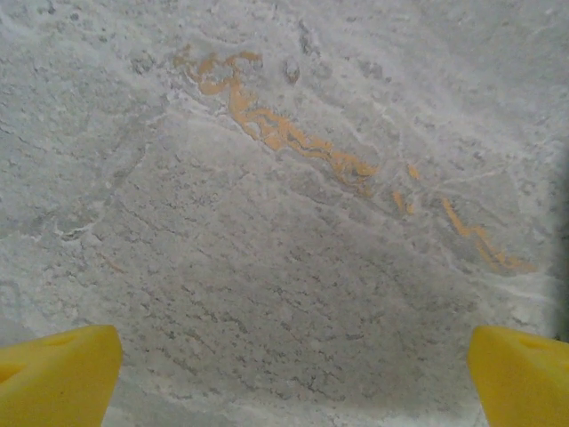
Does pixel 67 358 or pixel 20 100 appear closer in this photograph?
pixel 67 358

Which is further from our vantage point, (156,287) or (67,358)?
(156,287)

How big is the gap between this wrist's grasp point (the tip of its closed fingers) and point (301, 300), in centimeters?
1.7

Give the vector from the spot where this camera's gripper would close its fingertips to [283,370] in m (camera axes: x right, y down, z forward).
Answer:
(-0.003, 0.014, 0.016)

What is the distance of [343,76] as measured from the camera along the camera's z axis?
0.342 ft

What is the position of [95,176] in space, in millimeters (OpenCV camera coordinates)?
(-63, -12, 112)

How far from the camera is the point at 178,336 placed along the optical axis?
111mm

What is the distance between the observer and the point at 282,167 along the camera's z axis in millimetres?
107

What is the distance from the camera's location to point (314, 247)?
107 millimetres

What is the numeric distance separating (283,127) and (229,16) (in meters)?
0.038

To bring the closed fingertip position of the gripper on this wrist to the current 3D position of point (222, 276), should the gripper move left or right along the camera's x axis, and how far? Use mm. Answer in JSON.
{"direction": "left", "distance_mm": 22}

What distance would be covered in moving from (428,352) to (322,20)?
105 millimetres

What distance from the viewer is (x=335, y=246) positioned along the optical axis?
0.106m

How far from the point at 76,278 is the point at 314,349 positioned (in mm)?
81

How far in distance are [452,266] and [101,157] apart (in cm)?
11.5

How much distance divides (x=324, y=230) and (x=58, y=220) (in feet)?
0.286

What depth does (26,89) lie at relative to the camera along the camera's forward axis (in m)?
0.114

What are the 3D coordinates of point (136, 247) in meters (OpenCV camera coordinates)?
(-0.049, 0.011, 0.112)

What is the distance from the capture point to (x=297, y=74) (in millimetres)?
105

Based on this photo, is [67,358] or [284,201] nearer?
[67,358]

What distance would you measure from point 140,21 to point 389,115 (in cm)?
8.3

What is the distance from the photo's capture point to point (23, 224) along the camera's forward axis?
4.54 inches

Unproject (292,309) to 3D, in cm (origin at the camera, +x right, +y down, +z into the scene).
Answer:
(0.1, 2.9, 10.8)

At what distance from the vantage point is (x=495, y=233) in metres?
0.102

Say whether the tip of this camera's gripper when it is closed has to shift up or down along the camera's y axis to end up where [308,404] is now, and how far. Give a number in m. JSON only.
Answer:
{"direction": "down", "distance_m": 0.024}
